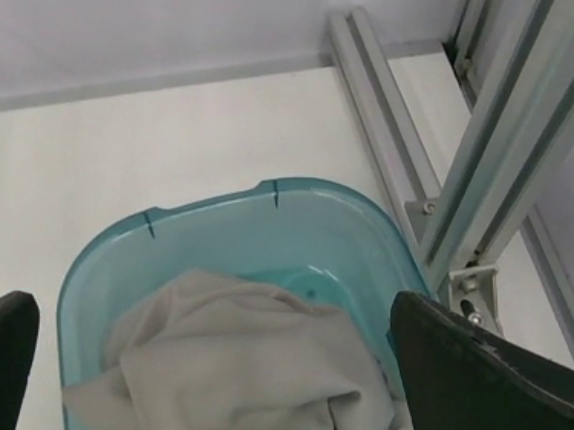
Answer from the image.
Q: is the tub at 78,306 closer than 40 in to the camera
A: Yep
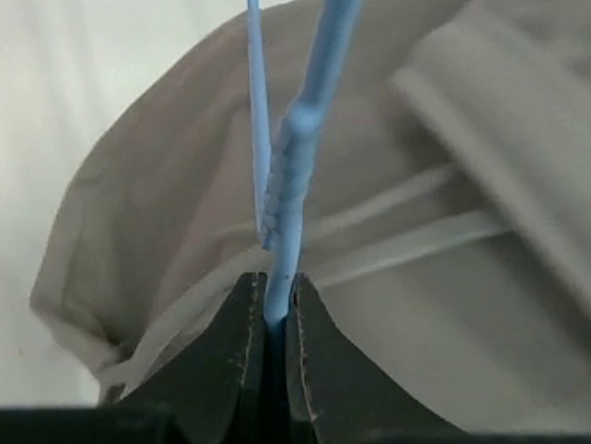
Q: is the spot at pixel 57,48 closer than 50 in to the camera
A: Yep
